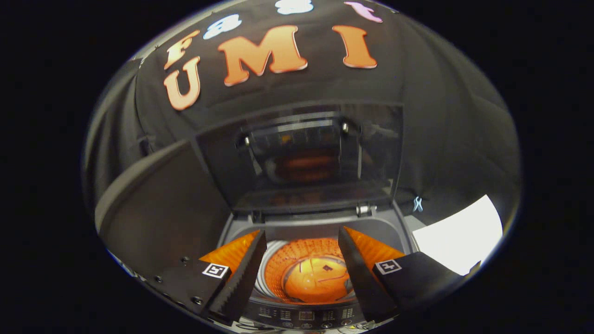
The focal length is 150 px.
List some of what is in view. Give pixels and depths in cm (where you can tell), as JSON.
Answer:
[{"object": "drum", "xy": [309, 274]}, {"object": "small pale clip", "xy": [417, 204], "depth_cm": 91.9}, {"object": "white sheet", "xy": [459, 236]}, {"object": "large dark grey curved panel", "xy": [158, 199]}, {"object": "top-loading washing machine", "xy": [394, 232]}]

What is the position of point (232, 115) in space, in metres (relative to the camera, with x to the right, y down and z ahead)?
(-0.308, -0.300, 0.596)

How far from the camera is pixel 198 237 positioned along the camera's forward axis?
0.24 meters

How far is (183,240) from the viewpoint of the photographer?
195 millimetres

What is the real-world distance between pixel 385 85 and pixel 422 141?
1.412 feet

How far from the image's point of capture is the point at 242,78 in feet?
1.57

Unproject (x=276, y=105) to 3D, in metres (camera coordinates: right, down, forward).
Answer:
(-0.098, -0.323, 0.568)

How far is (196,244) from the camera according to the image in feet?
0.75

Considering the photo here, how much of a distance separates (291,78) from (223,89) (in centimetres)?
30.3

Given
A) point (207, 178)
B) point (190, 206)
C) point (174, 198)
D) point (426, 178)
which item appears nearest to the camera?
point (174, 198)

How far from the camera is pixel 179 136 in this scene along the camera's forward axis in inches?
26.53

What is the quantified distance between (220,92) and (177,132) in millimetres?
423

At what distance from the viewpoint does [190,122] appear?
61.8cm

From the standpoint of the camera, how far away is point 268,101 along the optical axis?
0.56 m

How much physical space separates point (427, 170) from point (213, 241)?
46.63 inches

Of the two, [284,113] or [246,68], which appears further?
[246,68]

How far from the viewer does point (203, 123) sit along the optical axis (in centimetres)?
62.3

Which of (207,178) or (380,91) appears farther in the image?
(380,91)
